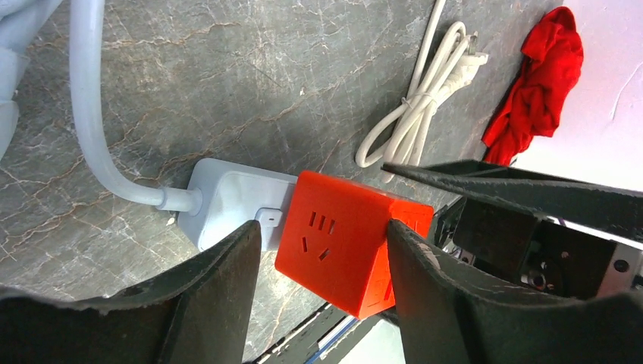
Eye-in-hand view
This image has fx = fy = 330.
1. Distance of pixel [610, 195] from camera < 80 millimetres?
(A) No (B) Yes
A
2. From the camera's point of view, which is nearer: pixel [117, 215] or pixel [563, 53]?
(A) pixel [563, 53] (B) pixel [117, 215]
B
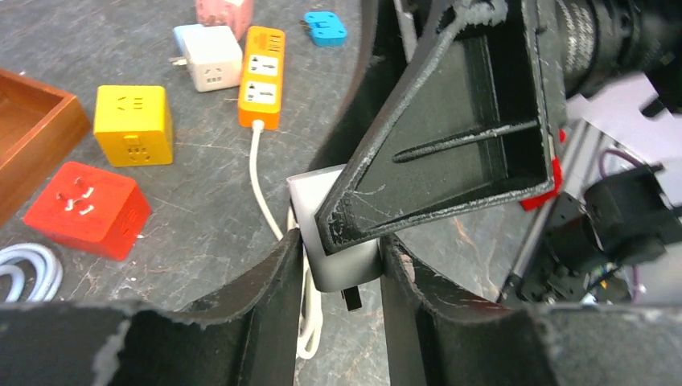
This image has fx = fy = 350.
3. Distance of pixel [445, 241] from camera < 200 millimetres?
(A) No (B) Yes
A
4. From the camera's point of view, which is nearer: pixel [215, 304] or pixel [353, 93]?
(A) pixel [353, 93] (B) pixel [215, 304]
B
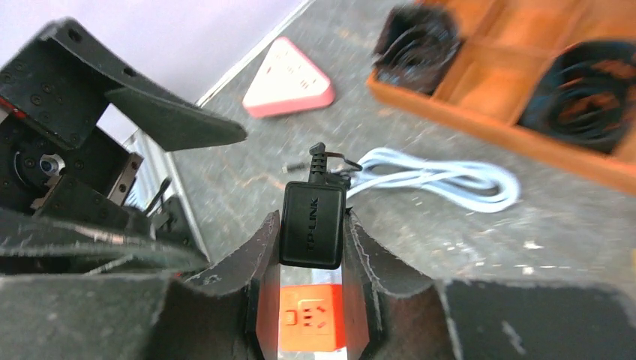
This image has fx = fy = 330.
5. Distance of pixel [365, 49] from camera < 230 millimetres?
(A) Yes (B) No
B
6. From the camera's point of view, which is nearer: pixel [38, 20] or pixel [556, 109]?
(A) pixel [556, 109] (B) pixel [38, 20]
A
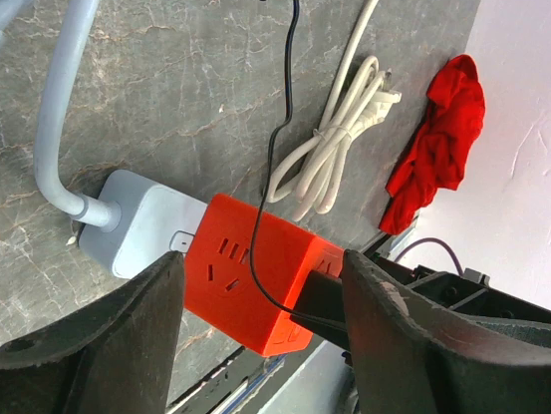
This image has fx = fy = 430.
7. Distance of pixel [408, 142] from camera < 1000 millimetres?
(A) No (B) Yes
B
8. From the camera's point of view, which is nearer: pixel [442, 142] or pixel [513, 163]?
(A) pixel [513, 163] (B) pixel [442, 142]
B
